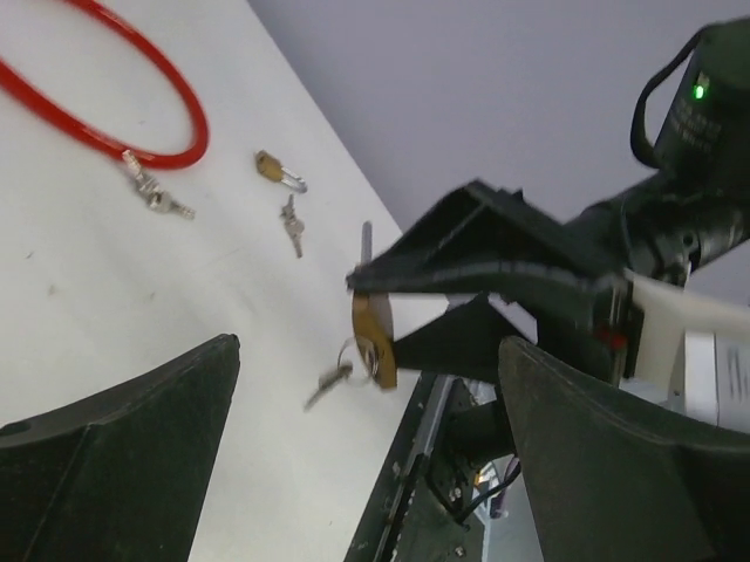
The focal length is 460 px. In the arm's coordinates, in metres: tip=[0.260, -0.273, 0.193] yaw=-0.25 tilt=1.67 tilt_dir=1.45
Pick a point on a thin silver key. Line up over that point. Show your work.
Thin silver key: at (326, 381)
Spot straight below the gripper: (85, 498)
Offset right in the picture ≈ 0.149 m
Offset up in the picture ≈ 0.158 m
Picture right, in the arm's axes = (cos(yaw), sin(yaw)) = (cos(-0.25), sin(-0.25)) = (0.969, -0.247)
Picture up, in the arm's axes = (-sin(yaw), cos(yaw)) = (0.247, 0.969)
Move = offset right × picture right + offset up × picture up = 0.149 × (0.969, -0.247) + 0.158 × (0.247, 0.969) = (0.183, 0.116) m
Target = tip + move = (0.260, -0.273) + (0.183, 0.116) = (0.443, -0.157) m
Distance to move = √(0.183² + 0.116²) = 0.217 m
Lined up before the move (within 0.02 m)? 0.217 ≥ 0.02, so no
